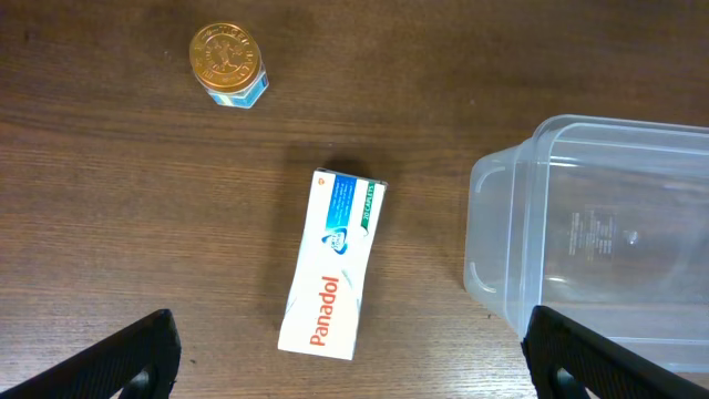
Say the gold lid is blown rightward. Does it drift toward the edge or the middle of the image?
Answer: the middle
Suppose a check flags an error unless the gold lid sits left of the gripper from the camera's view. Would the check pass?
Answer: yes
